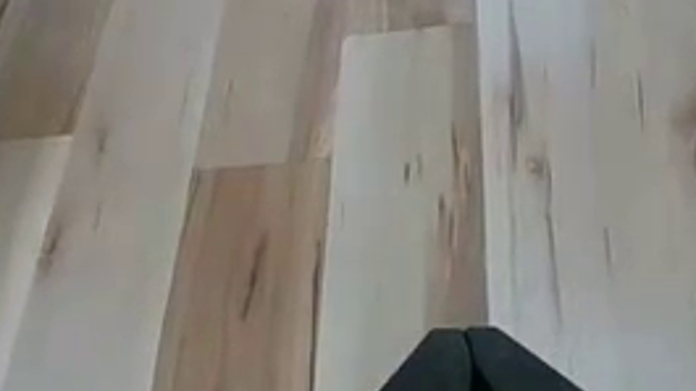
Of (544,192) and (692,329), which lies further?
(544,192)

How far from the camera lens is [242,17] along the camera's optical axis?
11.63 inches

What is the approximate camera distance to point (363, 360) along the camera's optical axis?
213 mm

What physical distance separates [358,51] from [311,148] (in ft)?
0.131

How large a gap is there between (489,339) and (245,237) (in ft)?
0.491

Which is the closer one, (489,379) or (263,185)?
(489,379)

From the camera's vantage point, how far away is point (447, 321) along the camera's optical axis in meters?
0.214

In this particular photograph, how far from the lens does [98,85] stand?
0.292m

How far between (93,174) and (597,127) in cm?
15.3

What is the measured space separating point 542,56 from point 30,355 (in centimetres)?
17.0

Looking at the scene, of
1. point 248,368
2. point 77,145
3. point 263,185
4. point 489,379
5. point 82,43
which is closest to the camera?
point 489,379

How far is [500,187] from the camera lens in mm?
233

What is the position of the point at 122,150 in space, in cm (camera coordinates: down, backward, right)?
(-1.4, -27.2, -7.1)

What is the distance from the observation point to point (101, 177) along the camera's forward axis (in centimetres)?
26.8

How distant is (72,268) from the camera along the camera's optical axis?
0.820ft

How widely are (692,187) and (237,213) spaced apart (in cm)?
12.6

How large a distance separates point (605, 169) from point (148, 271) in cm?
13.0

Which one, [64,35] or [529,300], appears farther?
[64,35]

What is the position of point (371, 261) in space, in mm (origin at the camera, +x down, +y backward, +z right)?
(18, -229, 7)

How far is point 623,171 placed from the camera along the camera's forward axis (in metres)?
0.227

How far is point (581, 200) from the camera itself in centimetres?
22.5

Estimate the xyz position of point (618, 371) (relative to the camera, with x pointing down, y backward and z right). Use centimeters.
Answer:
(4.2, -19.7, 6.4)

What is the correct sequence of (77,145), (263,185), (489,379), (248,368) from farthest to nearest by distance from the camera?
1. (77,145)
2. (263,185)
3. (248,368)
4. (489,379)
